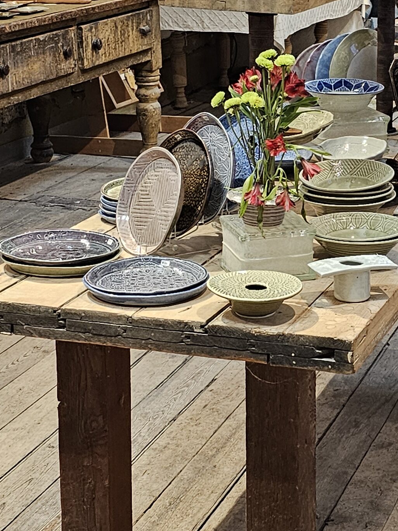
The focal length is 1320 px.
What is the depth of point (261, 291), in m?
2.49
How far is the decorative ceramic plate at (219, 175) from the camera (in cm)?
293.6
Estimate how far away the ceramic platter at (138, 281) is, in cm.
257.4
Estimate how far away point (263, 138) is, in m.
2.71
